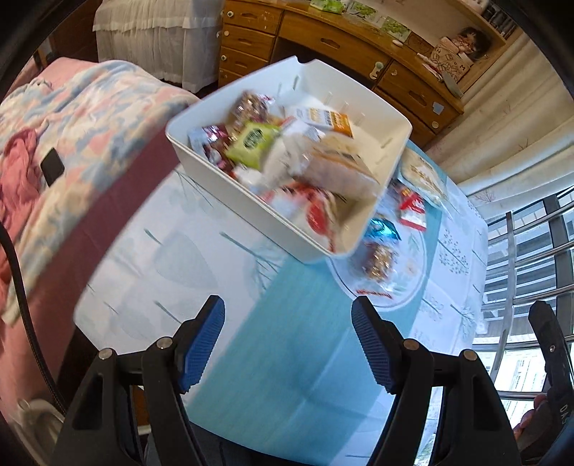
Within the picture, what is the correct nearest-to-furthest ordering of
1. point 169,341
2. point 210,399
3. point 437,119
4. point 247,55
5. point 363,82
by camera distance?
point 169,341
point 210,399
point 437,119
point 363,82
point 247,55

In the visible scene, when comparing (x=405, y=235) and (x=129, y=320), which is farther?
(x=405, y=235)

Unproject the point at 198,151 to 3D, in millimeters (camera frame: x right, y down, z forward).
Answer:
(-115, -122, 258)

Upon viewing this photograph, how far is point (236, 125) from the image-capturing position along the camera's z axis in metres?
0.27

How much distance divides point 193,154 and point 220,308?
0.17m

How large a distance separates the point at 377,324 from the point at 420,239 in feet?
1.09

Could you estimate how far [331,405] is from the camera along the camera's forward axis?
0.771ft

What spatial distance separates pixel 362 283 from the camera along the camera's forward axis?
29.4 cm

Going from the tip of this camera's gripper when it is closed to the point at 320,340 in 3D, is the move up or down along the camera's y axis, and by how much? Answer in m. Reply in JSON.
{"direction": "down", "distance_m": 0.089}

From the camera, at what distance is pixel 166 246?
24.8 centimetres

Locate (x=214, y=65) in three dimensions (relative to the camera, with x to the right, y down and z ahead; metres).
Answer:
(-0.432, -1.082, 0.965)

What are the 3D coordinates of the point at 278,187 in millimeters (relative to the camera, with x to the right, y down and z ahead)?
(-7, -58, 225)

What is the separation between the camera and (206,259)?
0.26m

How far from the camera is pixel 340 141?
31.7 cm

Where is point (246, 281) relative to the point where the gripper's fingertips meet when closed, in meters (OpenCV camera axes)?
(-0.046, 0.011, 0.130)

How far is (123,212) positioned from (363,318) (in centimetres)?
60.6

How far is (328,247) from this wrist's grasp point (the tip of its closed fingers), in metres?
0.09

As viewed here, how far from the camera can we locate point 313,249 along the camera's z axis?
210mm

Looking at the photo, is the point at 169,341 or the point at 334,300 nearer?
the point at 169,341

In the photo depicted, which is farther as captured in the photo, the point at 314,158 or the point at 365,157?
the point at 365,157

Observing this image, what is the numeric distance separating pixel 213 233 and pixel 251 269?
66 mm

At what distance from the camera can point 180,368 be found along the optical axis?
6.3 cm

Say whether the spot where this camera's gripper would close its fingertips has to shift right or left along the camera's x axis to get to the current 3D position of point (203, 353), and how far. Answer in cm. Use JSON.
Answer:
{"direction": "left", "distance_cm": 3.5}

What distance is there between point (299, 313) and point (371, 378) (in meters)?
0.15

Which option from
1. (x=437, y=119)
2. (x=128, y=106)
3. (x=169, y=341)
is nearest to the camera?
(x=169, y=341)

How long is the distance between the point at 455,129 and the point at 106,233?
117.9 cm

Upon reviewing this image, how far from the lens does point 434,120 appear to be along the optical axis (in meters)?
0.65
